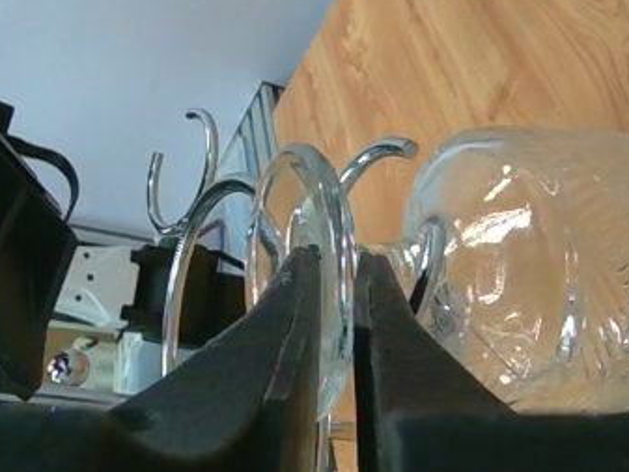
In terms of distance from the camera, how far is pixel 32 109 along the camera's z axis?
93.4 cm

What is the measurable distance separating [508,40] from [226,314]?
0.34 metres

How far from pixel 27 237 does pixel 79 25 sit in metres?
0.66

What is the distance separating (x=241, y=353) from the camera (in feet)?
0.31

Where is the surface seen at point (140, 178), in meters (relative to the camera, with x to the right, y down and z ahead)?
(-0.218, -0.076, 1.037)

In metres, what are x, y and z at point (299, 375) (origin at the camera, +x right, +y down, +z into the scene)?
(-0.001, 0.015, 0.090)

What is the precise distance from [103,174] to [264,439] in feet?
3.25

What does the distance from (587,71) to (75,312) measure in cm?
42.8

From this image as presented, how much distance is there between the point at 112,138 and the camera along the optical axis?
983mm

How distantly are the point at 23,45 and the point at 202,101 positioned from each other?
0.21 metres

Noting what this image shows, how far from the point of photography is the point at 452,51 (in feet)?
1.91

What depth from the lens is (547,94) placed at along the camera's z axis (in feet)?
1.56

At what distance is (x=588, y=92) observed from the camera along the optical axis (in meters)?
0.44

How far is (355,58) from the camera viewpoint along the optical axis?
0.74 meters

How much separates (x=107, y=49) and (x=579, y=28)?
1.910 ft

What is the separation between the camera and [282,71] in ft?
3.10

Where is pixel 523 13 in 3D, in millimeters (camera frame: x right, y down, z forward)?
(139, -148, 513)

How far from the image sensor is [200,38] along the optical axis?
0.89m
